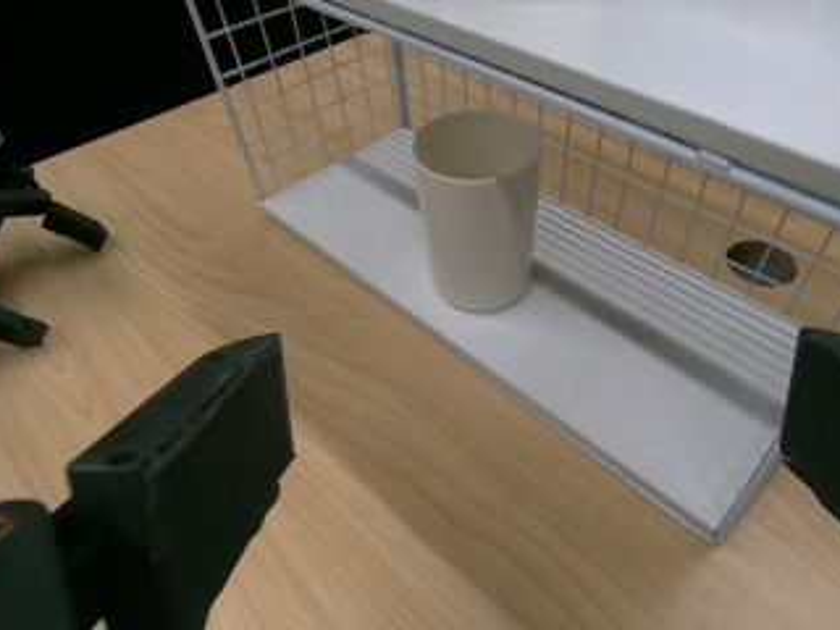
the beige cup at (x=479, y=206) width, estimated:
6.3cm
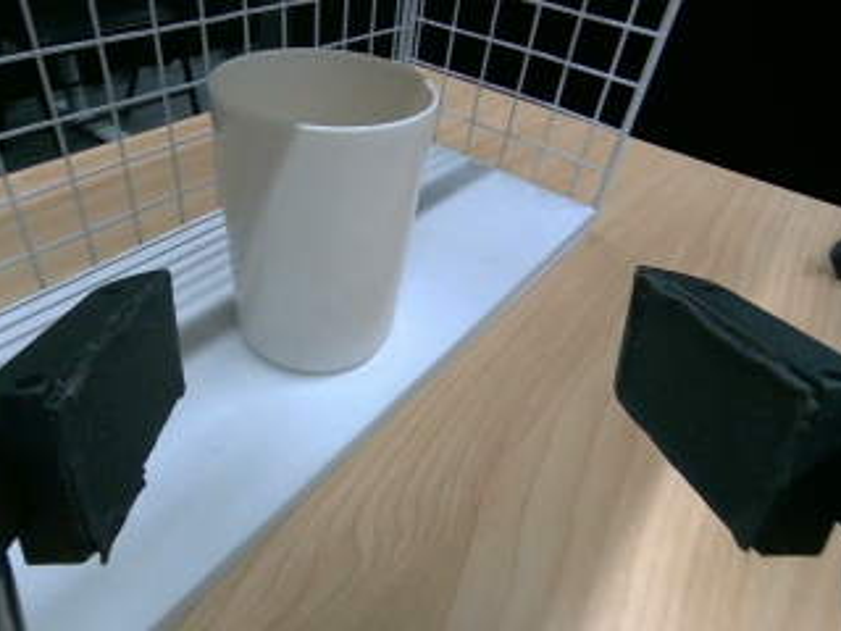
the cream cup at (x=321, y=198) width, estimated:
6.3cm
